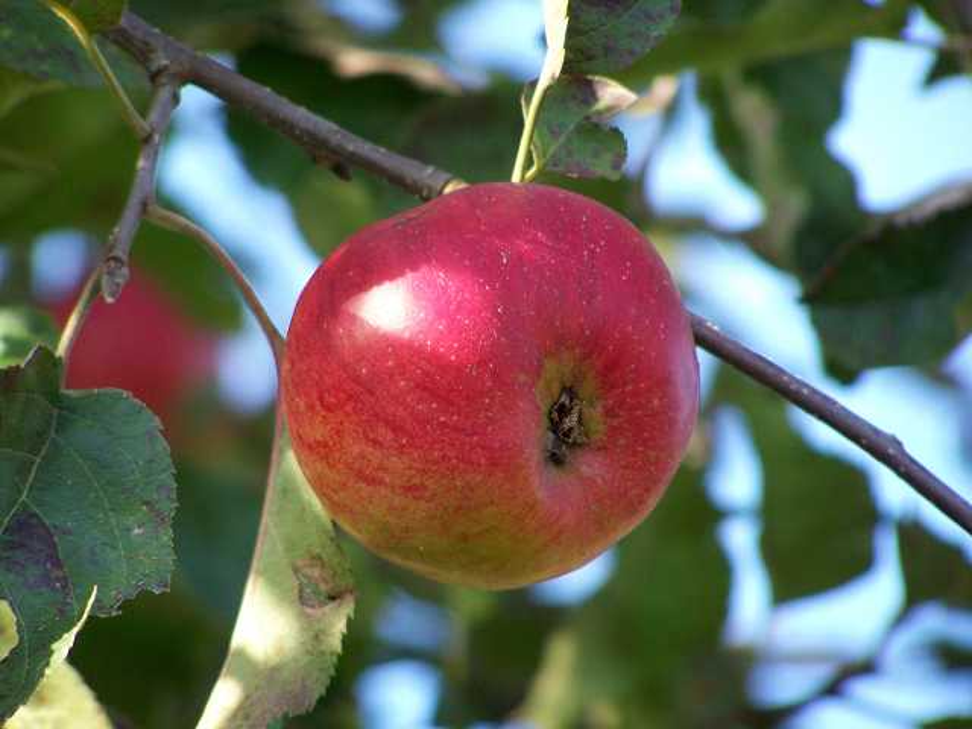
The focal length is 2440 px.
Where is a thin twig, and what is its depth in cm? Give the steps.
Pixel: (277, 110)
Opposite edges: (116, 28), (441, 192)
Apparent size = √((441 - 116)² + (192 - 28)²) = 364 px
Actual size ≈ 7.0 cm
Distance from the camera = focal length × actual size / apparent size = 2440 × 7.0 / 364 = 46.9 cm
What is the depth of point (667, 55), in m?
0.617
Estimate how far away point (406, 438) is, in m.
0.413
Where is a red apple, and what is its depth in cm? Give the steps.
Pixel: (492, 385)
Opposite edges: (298, 454), (684, 315)
Apparent size = √((684 - 298)² + (454 - 315)²) = 410 px
Actual size ≈ 7.1 cm
Distance from the camera = focal length × actual size / apparent size = 2440 × 7.1 / 410 = 42.3 cm
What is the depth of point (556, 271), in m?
0.423
